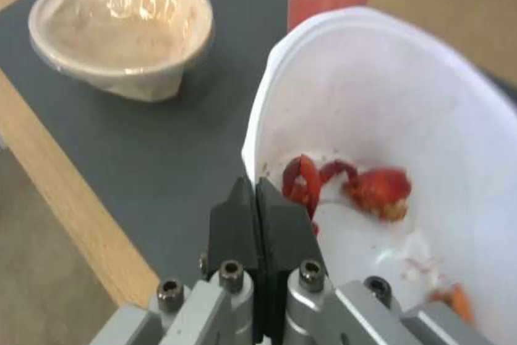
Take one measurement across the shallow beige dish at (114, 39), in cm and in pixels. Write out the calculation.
True size ≈ 19.3 cm
Opposite edges: (30, 39), (211, 39)
Size in the image = 211 - 30 = 181 px
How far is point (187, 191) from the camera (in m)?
0.311
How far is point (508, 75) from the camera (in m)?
0.363
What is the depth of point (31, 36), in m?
0.321
